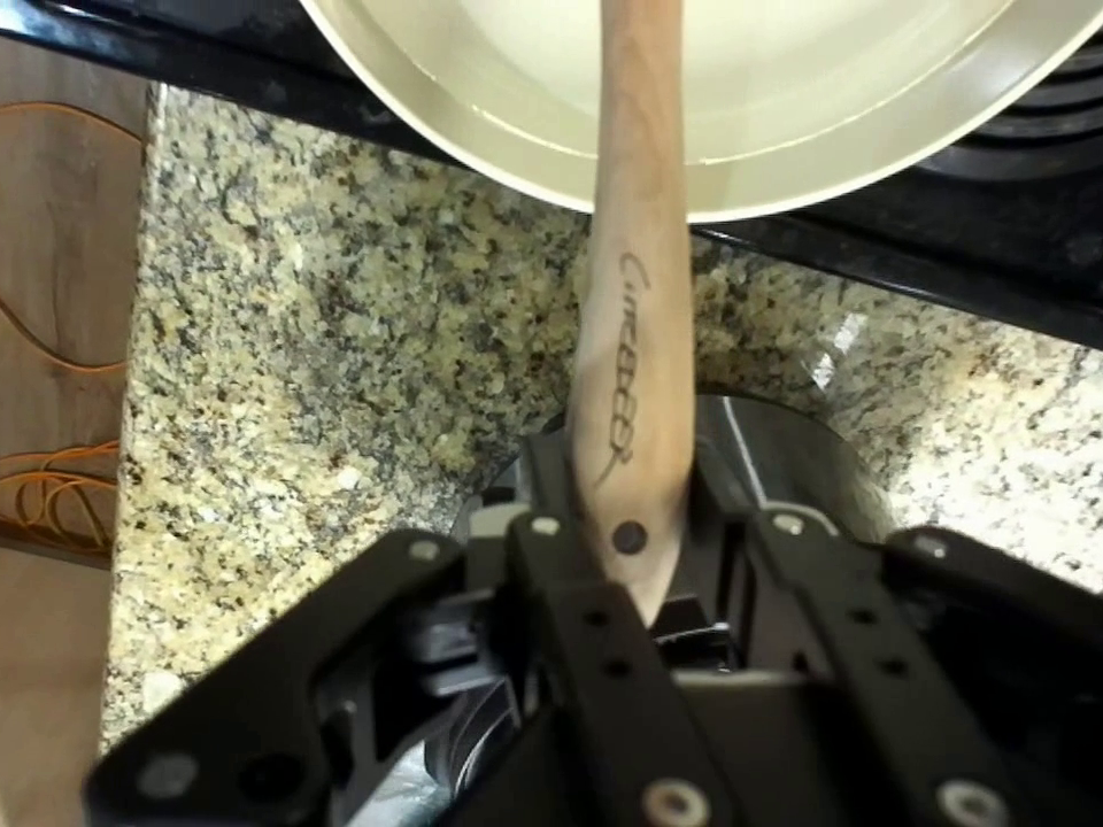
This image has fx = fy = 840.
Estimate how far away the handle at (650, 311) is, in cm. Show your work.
Real size ~ 2.1 cm
Opposite edges: (580, 311), (692, 311)
Size in pixels = 692 - 580 = 112 px
Distance = focal length * real size / size in pixels = 840 * 2.1 / 112 = 15.8 cm
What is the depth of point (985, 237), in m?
0.354
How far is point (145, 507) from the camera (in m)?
0.520
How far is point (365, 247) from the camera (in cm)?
42.4
